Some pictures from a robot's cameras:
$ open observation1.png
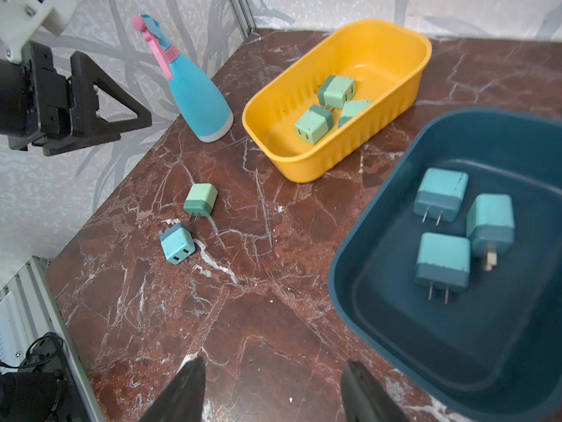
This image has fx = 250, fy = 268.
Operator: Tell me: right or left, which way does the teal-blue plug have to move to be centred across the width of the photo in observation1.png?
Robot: Left
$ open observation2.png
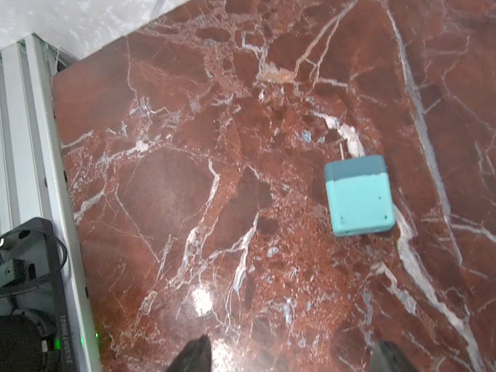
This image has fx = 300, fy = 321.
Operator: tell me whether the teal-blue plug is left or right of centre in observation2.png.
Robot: Right
